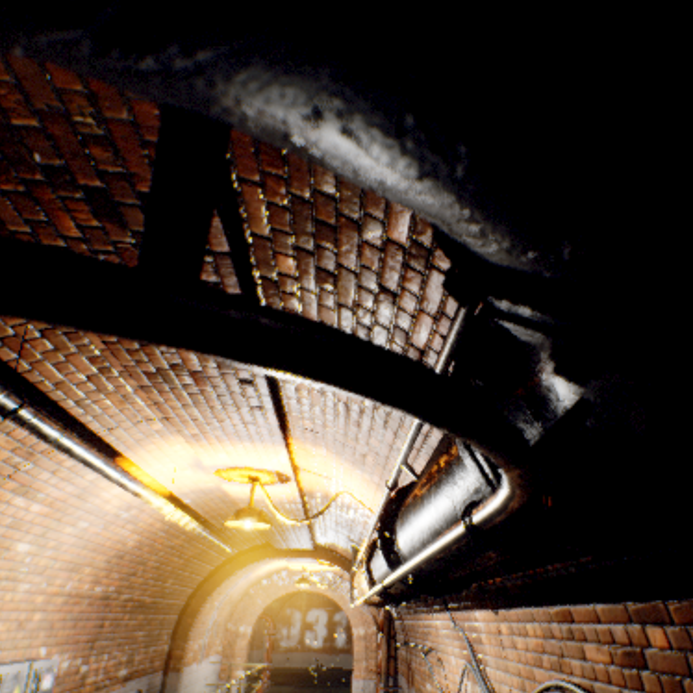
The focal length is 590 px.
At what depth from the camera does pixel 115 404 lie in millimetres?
4419

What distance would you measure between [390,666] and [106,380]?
10123mm

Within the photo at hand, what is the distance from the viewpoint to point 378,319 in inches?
107

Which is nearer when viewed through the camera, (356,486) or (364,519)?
(356,486)

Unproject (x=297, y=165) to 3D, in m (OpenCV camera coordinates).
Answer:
(-0.14, -0.58, 2.10)

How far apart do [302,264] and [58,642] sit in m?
6.46

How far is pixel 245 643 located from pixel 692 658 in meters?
17.6

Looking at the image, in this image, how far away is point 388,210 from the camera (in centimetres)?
205

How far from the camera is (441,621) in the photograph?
630 cm

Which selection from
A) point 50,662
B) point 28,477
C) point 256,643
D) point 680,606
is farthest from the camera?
point 256,643

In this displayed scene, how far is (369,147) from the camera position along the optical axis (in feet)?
0.96

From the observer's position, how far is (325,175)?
81.5 inches

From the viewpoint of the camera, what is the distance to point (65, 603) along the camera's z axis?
267 inches

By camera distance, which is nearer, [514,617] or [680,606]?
[680,606]

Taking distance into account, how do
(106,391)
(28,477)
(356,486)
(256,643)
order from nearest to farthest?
(106,391)
(28,477)
(356,486)
(256,643)

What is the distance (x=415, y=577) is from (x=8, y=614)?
4.79 metres

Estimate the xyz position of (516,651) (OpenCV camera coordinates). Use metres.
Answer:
(1.18, 2.12, 3.76)

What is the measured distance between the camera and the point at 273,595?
17.6 metres

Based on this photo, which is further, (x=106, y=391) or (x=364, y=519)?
(x=364, y=519)

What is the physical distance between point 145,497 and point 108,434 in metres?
0.66

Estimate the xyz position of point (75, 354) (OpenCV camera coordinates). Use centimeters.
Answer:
(-153, 8, 369)

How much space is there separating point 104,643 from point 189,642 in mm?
5329

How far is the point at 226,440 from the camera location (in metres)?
4.94
